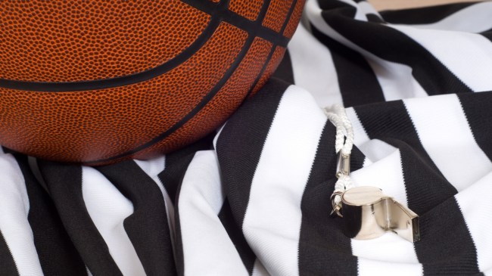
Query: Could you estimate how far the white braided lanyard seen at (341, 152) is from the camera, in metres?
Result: 0.523 metres, roughly.
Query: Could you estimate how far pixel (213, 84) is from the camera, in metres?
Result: 0.494 metres, roughly.
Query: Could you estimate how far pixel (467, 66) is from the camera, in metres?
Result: 0.603 metres, roughly.
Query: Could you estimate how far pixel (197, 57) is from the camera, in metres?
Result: 0.473 metres, roughly.
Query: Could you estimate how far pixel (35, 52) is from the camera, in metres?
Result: 0.447 metres, roughly.
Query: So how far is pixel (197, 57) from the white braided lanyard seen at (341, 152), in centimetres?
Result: That's roughly 11.0 centimetres.
